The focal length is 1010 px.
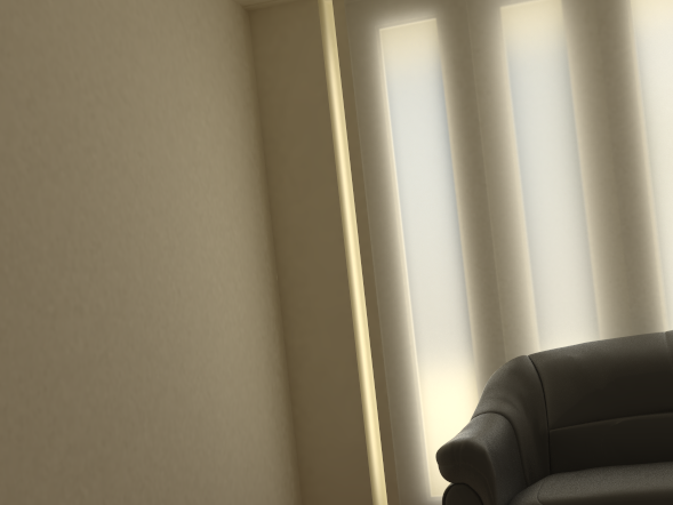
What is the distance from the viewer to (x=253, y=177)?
15.3 feet

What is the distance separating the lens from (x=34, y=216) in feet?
10.1

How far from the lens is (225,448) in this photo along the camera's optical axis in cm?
406

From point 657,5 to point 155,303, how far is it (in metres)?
2.40

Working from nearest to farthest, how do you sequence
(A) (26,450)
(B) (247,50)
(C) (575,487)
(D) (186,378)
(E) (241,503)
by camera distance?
(A) (26,450) → (C) (575,487) → (D) (186,378) → (E) (241,503) → (B) (247,50)

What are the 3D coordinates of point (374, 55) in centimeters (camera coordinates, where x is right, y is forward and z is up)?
(17, 464, 89)

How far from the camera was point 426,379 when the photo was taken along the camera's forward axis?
4.52 meters

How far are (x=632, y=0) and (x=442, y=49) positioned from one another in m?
0.83

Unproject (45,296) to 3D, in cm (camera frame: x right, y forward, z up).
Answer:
(-87, 307, -13)

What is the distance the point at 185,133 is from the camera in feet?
13.4

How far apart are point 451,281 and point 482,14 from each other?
1182mm

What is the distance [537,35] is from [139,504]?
8.37 feet

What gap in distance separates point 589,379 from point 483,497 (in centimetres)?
78

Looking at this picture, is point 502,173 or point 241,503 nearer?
point 241,503

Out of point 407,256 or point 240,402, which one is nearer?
point 240,402

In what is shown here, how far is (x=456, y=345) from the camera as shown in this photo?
14.7ft

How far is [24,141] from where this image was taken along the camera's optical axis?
3.08 meters

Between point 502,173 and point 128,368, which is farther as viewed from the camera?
point 502,173

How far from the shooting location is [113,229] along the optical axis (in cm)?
348

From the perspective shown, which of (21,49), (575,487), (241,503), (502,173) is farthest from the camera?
(502,173)

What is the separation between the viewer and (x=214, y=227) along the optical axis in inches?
166

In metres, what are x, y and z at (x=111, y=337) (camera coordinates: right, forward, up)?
(-0.75, 3.38, -0.28)

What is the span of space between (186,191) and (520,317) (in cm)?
153
